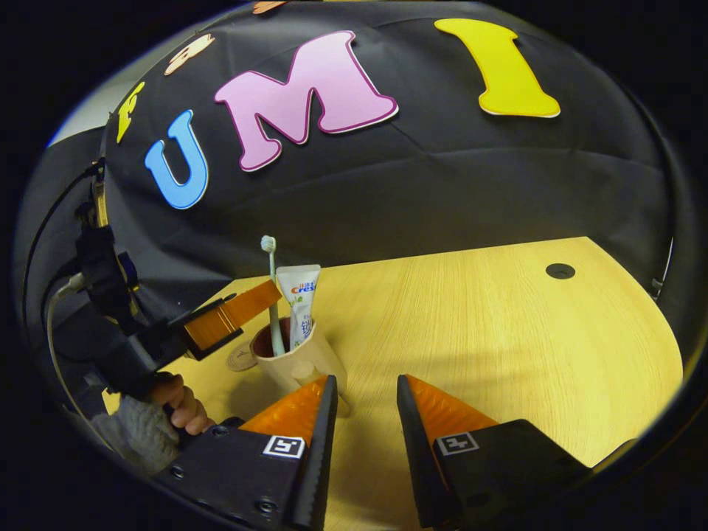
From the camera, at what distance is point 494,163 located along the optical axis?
0.33 metres

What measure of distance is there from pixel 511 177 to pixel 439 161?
0.447 ft

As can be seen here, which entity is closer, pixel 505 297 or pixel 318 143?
pixel 505 297

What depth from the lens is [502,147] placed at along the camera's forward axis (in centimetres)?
30.1

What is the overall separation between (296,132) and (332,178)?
135 mm

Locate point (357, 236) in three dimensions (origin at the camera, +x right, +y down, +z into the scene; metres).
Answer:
(0.007, -0.072, 0.516)

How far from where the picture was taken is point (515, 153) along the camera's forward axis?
29.8cm

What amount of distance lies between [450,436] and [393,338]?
0.712 feet

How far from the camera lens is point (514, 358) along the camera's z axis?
17.4cm

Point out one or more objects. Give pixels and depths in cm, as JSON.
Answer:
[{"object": "cup", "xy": [298, 363], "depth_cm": 17.7}]

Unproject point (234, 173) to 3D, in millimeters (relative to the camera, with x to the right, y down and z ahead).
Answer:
(-288, -251, 478)

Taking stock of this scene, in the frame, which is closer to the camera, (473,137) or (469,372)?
(469,372)

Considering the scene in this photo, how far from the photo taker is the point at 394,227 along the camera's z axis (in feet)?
1.55

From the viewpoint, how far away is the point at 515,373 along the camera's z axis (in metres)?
0.16

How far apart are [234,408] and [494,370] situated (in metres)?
0.31

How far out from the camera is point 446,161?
1.174ft

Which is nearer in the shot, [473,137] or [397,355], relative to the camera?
[397,355]

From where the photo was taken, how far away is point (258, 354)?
198mm
